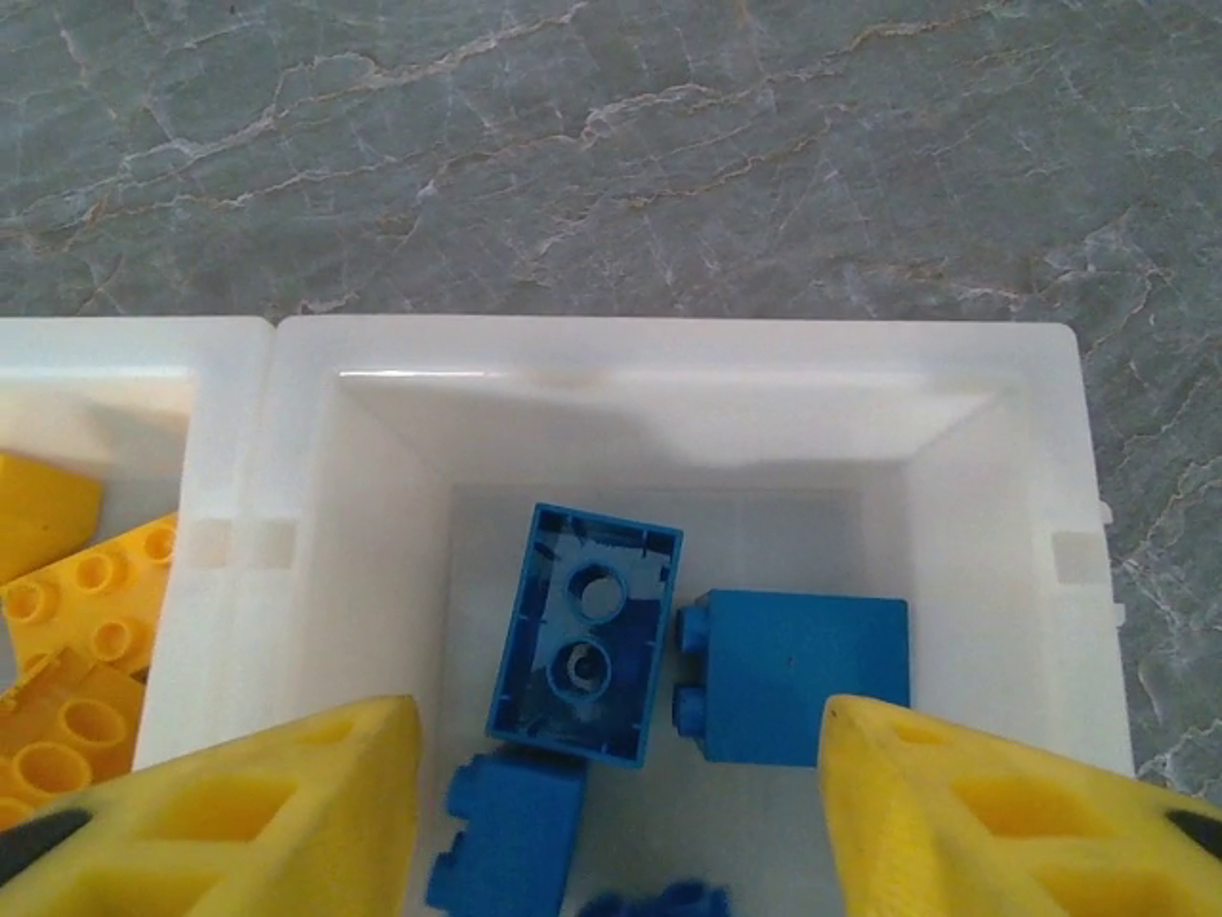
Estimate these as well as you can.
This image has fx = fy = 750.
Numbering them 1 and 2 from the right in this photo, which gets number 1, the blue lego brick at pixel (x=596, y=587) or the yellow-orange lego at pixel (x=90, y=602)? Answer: The blue lego brick.
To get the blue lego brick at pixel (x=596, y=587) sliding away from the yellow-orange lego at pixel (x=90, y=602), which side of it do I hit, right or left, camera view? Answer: Left.
